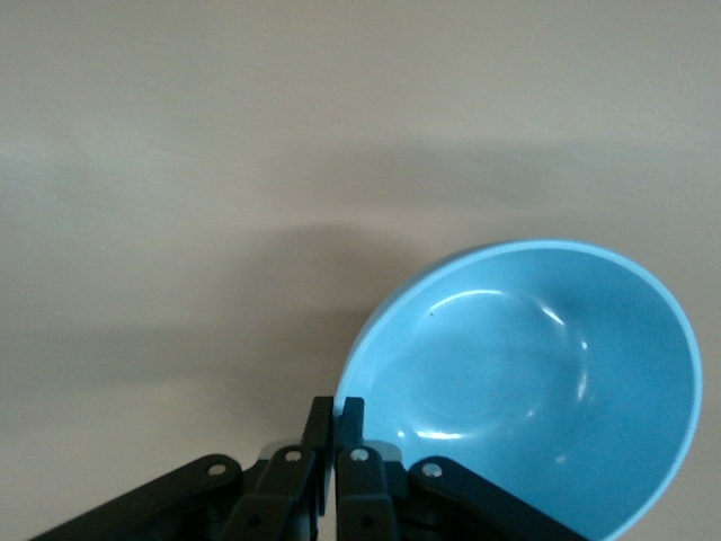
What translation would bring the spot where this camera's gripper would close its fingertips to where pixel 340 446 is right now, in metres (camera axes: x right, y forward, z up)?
(0.004, -0.037, 0.012)

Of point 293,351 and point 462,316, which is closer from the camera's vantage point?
point 462,316

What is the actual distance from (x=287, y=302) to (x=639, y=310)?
169 millimetres

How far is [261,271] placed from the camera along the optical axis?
9.51 inches

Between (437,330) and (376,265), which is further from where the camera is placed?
(376,265)

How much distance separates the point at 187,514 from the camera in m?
0.099

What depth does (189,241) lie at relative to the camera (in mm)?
232

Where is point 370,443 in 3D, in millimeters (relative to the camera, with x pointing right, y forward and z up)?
(2, 135, -52)

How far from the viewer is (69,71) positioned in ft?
0.676

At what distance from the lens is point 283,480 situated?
0.105 metres

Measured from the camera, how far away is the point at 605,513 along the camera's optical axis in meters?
0.164

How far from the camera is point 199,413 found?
0.255 m

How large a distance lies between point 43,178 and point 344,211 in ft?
0.495

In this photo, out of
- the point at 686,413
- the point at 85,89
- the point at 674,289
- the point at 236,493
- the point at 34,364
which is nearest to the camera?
the point at 236,493

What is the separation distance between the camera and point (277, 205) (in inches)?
9.24

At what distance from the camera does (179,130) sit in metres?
0.219

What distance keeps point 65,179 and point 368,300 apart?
6.64 inches

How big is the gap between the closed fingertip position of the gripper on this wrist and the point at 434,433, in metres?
0.050

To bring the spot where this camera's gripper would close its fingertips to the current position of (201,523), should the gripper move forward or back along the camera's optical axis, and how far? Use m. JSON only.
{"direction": "back", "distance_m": 0.059}

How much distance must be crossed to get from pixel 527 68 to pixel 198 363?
0.809ft

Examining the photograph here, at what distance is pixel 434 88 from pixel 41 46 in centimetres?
19.1

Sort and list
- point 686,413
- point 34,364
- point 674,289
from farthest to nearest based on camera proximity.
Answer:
point 674,289, point 34,364, point 686,413

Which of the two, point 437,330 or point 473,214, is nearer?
point 437,330

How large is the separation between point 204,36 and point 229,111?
3.6 cm

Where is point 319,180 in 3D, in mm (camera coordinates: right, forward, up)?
(-24, 235, 51)

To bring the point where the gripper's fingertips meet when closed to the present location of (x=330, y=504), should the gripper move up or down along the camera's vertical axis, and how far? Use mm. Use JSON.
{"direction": "down", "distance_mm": 87}

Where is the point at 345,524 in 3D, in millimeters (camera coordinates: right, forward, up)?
(-4, 85, -49)
